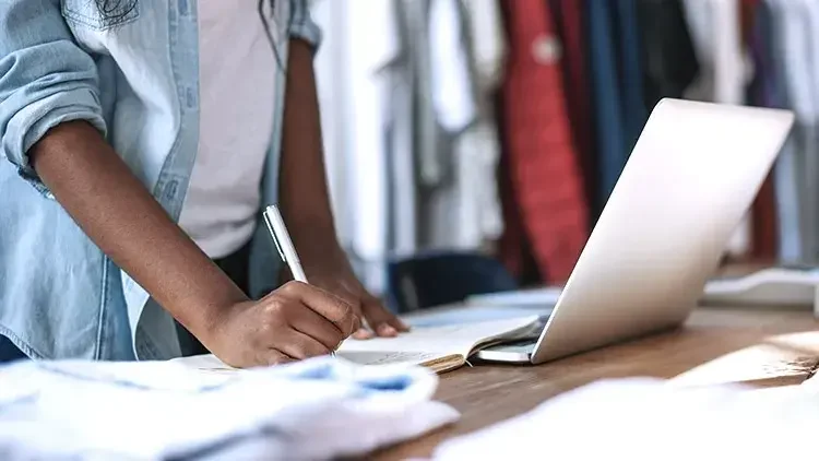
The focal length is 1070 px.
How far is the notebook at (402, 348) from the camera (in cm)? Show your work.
Opposite edges: (180, 362), (541, 320)
Real size: about 28.4 cm
Apparent size = sqrt((541 - 180)^2 + (362 - 320)^2) = 363 px
Depth = focal length * real size / apparent size = 1070 * 28.4 / 363 = 83.7 cm
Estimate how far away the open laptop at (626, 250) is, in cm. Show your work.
Opposite edges: (473, 355), (791, 112)
Real size: about 32.0 cm
Apparent size = sqrt((791 - 473)^2 + (355 - 112)^2) = 400 px
Depth = focal length * real size / apparent size = 1070 * 32.0 / 400 = 85.6 cm
